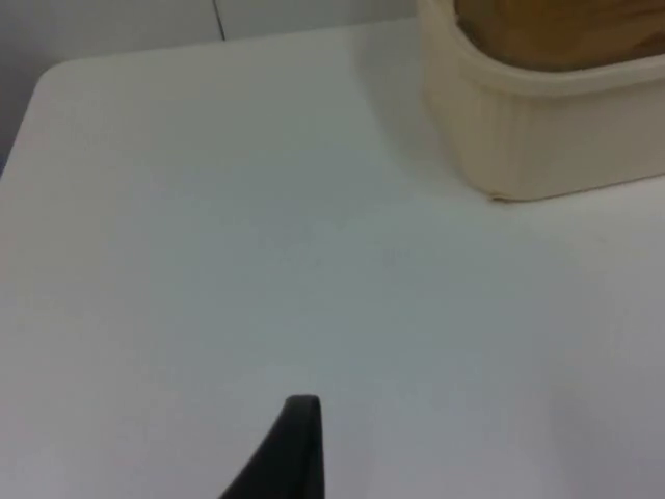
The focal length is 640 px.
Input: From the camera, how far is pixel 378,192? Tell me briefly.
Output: Its depth is about 56.1 cm.
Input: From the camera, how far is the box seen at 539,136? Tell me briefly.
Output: Its depth is about 48.5 cm.
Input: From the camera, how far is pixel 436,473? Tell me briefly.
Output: Its depth is about 39.2 cm.
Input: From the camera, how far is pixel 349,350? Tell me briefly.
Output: Its depth is about 45.5 cm.
